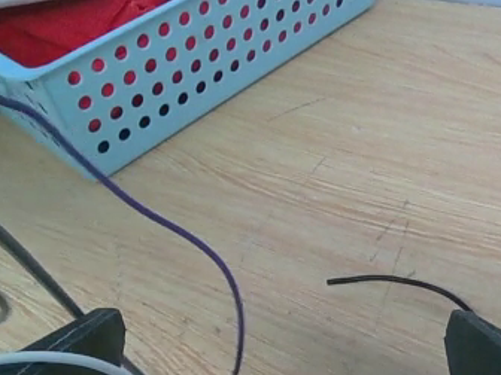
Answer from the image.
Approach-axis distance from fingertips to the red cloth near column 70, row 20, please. about 29.6 cm
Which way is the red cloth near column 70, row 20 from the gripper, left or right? left
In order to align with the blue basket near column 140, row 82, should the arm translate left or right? left
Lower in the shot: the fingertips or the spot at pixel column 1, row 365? the spot at pixel column 1, row 365
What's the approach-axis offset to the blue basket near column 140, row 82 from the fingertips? about 20.8 cm
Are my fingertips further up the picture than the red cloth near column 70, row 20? no
